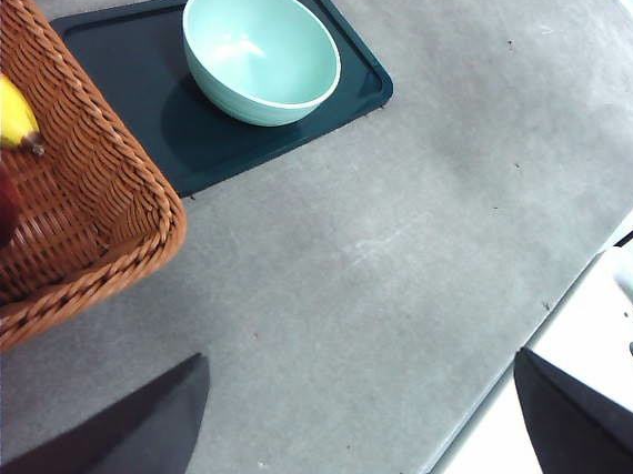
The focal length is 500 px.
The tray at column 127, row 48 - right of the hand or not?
No.
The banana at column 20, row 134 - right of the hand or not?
No.
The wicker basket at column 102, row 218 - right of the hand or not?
No.
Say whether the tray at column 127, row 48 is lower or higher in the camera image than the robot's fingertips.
Higher.
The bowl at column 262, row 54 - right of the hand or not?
No.
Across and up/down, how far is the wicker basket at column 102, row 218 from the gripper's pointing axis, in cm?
16.3 cm left, then 2.4 cm down.
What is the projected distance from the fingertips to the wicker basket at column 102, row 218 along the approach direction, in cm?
19.6 cm.
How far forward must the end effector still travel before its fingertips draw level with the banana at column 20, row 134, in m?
0.185 m.
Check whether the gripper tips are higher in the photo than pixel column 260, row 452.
Yes.
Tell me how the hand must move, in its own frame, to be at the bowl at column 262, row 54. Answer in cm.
8.8 cm left, then 7.1 cm up, then 36.2 cm forward.
